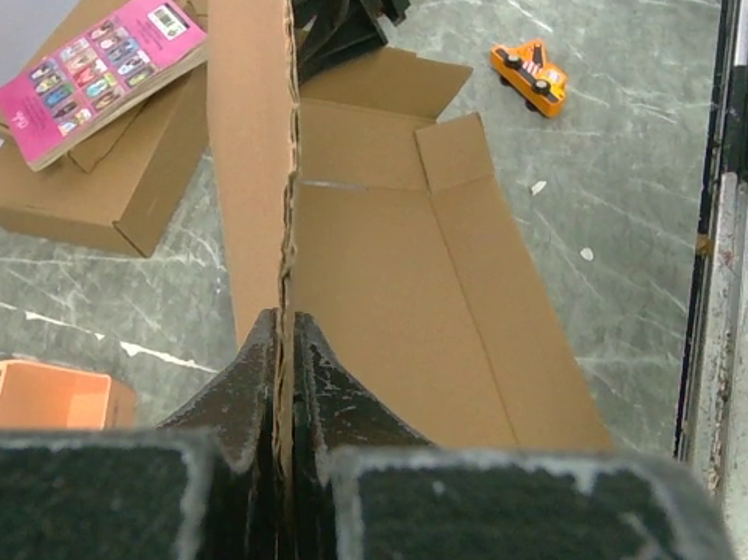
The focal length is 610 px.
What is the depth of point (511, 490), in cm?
4.0
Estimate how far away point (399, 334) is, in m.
0.458
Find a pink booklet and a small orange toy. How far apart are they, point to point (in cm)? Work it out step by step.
Pink booklet: at (78, 87), depth ≈ 56.6 cm
Small orange toy: at (523, 67), depth ≈ 54.5 cm
Gap across the image ≈ 40.9 cm
Depth gap = 56.6 − 54.5 = 2.1 cm
Straight-line distance = √(gap across the image² + depth gap²) = √(40.9² + 2.1²) = 41.0 cm
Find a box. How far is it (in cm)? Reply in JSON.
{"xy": [368, 222], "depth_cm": 50.5}
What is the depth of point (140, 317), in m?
0.549
